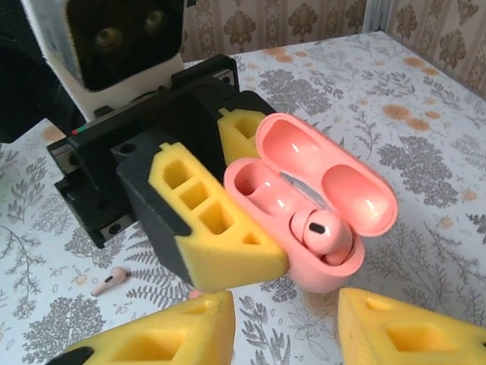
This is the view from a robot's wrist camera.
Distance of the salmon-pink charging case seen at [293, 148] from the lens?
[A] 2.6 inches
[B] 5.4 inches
[B] 5.4 inches
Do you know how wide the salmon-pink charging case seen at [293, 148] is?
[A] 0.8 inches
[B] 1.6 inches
[B] 1.6 inches
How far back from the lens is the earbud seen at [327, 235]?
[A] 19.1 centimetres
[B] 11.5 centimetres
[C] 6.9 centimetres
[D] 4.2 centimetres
[B] 11.5 centimetres
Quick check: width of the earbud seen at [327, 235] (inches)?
0.6 inches.
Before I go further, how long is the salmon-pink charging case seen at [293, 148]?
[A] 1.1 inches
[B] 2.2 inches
[B] 2.2 inches
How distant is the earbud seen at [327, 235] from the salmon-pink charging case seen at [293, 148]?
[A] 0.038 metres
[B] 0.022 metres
[A] 0.038 metres
